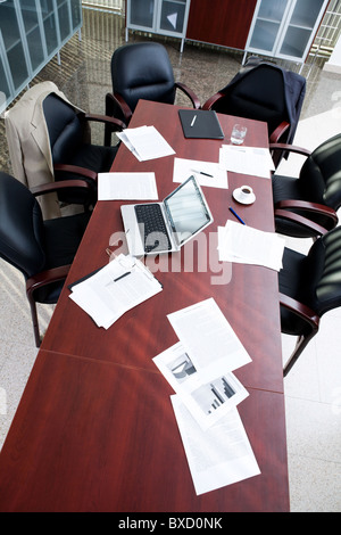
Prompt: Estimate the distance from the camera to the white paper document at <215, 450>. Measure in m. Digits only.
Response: 1.20

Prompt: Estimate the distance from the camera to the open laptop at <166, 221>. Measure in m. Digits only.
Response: 1.68

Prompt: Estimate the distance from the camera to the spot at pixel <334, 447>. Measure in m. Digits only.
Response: 1.76

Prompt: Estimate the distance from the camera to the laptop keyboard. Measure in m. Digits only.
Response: 1.64

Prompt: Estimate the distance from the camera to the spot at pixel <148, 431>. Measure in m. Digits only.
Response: 1.20

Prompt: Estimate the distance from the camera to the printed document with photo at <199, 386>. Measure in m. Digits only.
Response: 1.30

